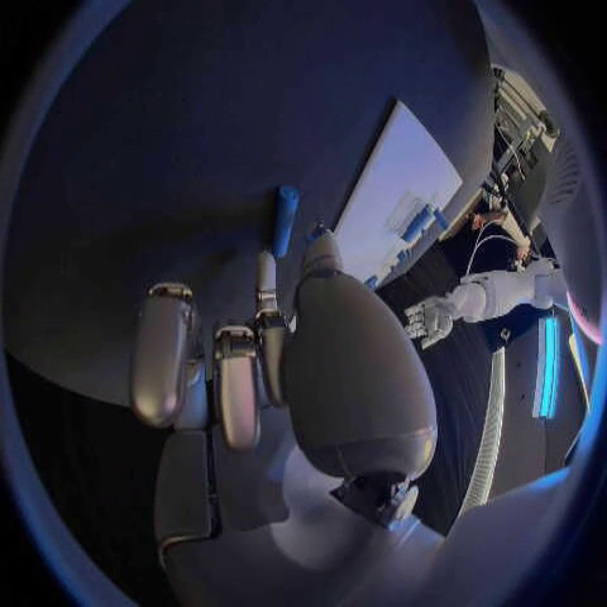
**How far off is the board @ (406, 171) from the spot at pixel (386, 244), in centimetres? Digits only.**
15.2

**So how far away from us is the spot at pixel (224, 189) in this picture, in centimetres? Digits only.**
9.1

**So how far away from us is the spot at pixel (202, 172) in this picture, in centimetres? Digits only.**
7.6

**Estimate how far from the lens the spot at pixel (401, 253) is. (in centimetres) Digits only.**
37.3

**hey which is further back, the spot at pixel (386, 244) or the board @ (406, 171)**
spot at pixel (386, 244)

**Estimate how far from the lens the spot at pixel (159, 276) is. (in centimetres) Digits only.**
10.6

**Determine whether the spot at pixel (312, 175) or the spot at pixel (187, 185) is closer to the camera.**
spot at pixel (187, 185)

